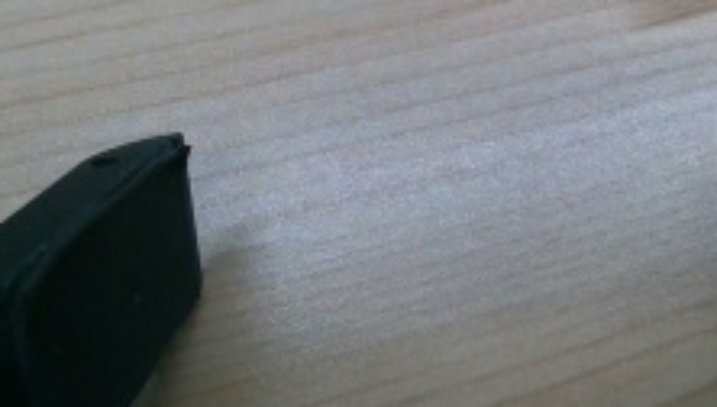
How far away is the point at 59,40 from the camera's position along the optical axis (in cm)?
12.3

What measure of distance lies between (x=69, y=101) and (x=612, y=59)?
89 mm

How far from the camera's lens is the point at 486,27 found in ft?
0.38

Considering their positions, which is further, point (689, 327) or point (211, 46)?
point (211, 46)

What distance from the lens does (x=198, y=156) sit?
112 mm

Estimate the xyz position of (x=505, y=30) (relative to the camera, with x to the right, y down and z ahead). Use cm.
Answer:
(2.5, -2.9, 11.5)

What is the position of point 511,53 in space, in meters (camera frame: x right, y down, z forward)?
(0.026, -0.025, 0.113)

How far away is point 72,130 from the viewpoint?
4.56 inches

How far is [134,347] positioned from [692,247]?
0.07 meters

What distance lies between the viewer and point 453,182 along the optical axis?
0.11 m

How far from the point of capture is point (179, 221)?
87 millimetres

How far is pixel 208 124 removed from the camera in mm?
114

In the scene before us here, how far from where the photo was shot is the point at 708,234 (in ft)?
0.32

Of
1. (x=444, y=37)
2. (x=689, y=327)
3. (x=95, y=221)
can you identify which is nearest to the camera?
(x=95, y=221)

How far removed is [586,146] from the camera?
0.347 ft

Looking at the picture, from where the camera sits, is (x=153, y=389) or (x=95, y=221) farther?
(x=153, y=389)

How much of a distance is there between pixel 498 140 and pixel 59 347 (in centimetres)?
6.7

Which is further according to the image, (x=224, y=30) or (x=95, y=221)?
(x=224, y=30)

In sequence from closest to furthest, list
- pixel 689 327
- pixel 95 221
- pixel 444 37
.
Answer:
pixel 95 221, pixel 689 327, pixel 444 37

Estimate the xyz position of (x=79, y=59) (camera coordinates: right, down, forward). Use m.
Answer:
(-0.046, -0.024, 0.121)

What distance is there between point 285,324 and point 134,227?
0.100 feet

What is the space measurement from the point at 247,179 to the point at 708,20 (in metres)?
0.08

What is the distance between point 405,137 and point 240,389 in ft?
0.14
